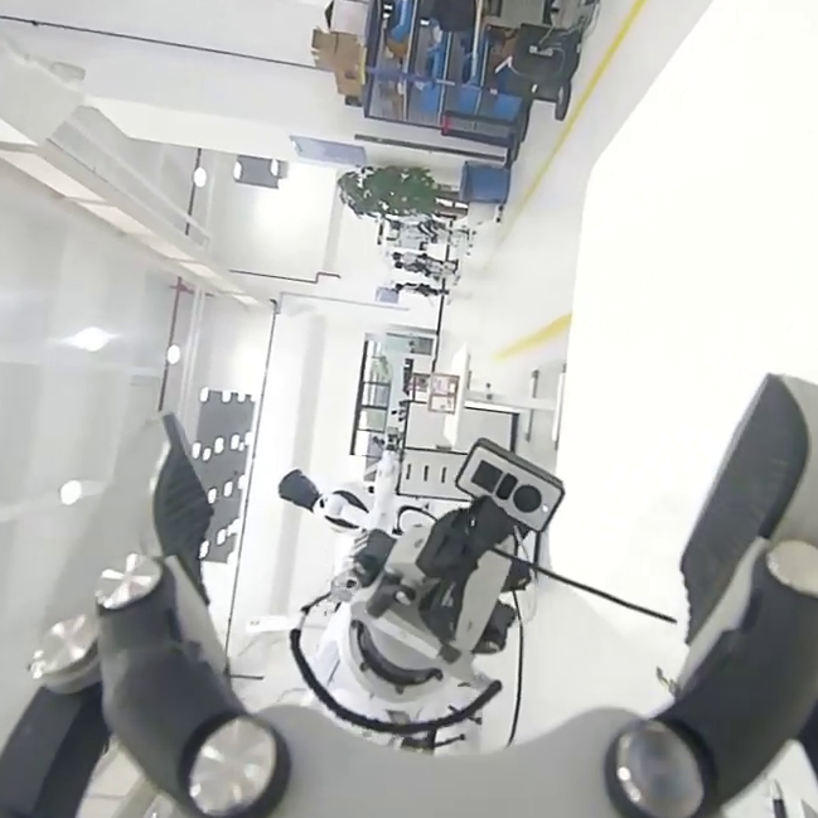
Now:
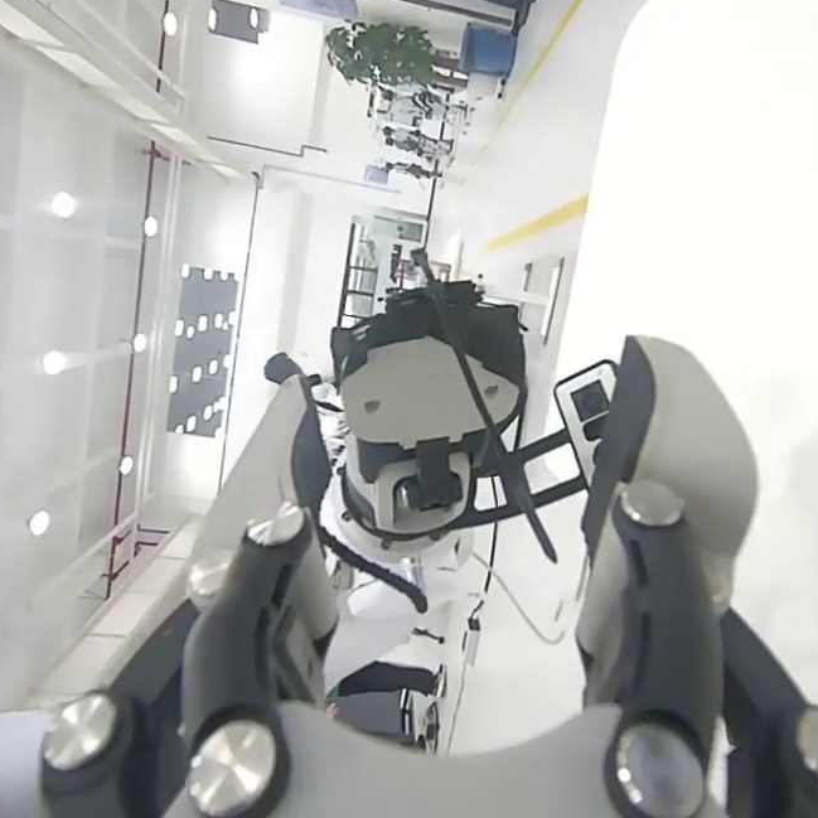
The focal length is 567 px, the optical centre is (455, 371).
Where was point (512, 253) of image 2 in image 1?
[518, 362]
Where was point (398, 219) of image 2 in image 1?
[409, 335]
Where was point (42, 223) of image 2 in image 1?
[71, 357]
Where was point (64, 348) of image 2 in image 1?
[83, 477]
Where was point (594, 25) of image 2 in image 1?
[577, 157]
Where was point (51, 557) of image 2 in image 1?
hidden
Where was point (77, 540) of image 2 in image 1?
hidden
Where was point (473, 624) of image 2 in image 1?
hidden
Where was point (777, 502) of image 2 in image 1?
hidden
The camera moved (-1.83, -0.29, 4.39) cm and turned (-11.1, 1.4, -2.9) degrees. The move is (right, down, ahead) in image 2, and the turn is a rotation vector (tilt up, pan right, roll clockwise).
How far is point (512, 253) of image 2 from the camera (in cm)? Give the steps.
Same point in image 1: (518, 362)
Lens distortion: small
Without the rotation = (518, 362) rotated by (11.1, -1.4, 2.9) degrees = (508, 254)
Disparity in x = 508 − 512 = -4 px, too small to triangulate
Estimated depth ≈ 413.6 cm
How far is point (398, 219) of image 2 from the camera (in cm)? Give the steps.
Same point in image 1: (409, 335)
Lens distortion: small
Without the rotation = (409, 335) rotated by (11.1, -1.4, 2.9) degrees = (398, 219)
Disparity in x = 398 − 398 = 0 px, too small to triangulate
Estimated depth ≈ 732.2 cm
